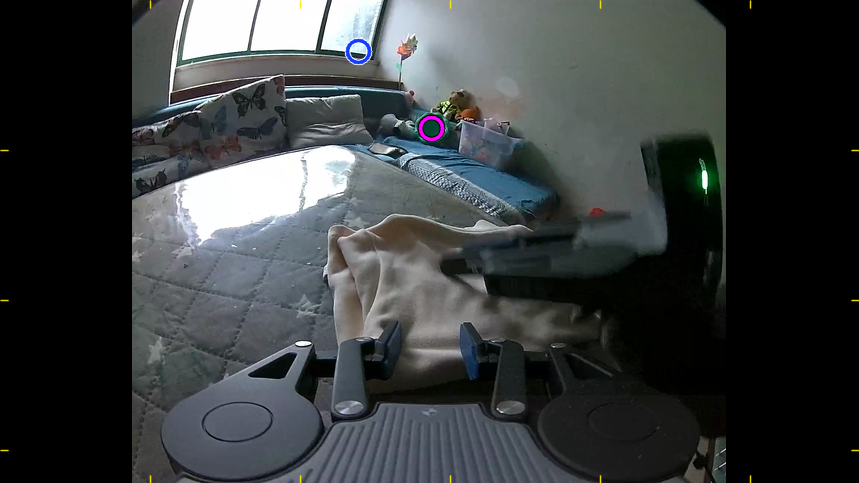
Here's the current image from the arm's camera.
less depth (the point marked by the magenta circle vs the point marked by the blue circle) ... the point marked by the magenta circle
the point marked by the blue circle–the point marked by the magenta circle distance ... 5.1 ft
